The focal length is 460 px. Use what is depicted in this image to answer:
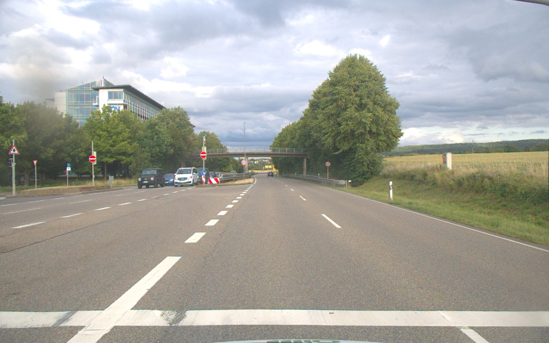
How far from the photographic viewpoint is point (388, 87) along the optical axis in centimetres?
5244

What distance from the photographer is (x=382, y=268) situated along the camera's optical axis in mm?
7273

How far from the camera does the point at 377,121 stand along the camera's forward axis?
4688 cm

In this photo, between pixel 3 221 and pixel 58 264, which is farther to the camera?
pixel 3 221

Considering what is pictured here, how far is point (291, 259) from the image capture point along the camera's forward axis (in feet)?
26.3

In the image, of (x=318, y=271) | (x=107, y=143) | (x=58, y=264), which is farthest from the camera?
(x=107, y=143)

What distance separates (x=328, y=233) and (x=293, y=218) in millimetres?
3713

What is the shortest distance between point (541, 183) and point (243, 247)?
42.8ft

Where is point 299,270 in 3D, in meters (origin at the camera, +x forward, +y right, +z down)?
(7.24, 0.32, 1.52)

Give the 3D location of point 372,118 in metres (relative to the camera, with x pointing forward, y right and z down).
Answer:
(46.69, 9.43, -4.86)

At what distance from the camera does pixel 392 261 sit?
7829 mm

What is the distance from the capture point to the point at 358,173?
47678 mm

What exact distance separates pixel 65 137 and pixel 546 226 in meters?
57.5

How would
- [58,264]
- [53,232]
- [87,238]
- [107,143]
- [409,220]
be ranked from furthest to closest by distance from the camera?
[107,143] > [409,220] > [53,232] > [87,238] > [58,264]

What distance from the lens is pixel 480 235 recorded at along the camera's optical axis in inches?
441

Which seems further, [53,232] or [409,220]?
[409,220]

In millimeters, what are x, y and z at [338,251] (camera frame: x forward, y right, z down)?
(8793, 1145, 1512)

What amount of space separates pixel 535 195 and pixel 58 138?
5435 cm

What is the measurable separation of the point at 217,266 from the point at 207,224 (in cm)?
579

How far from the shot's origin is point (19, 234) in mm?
11332

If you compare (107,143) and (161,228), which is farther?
(107,143)

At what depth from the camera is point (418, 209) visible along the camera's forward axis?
1875cm

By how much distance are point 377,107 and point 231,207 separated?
32.4 metres
